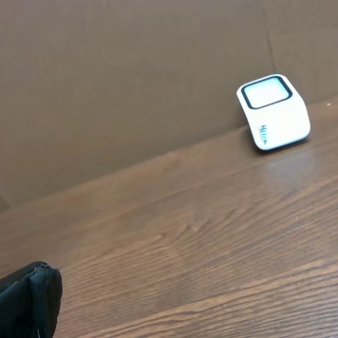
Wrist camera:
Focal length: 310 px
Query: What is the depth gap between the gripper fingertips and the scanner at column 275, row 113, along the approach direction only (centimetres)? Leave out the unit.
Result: 39.4
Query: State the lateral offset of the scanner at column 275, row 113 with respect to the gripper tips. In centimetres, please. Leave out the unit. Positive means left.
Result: -11.0
